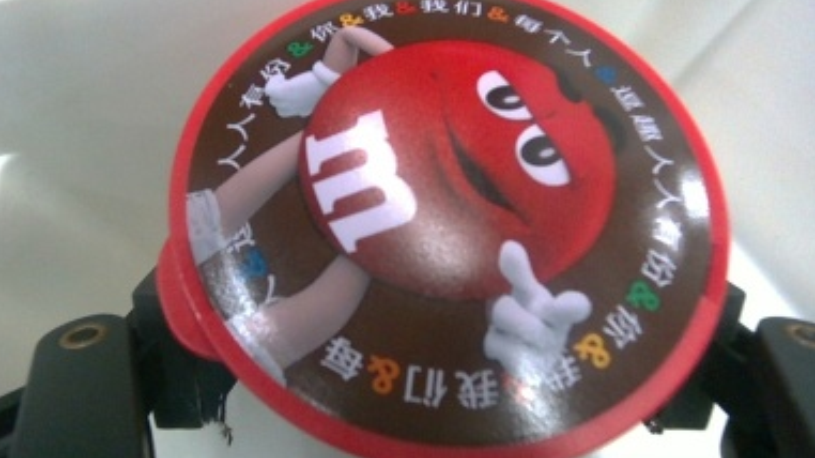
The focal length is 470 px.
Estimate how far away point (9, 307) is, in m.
0.080
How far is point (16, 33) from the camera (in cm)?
6.2
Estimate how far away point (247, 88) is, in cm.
5.4
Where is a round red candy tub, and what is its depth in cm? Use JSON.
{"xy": [454, 217], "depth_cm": 4.7}
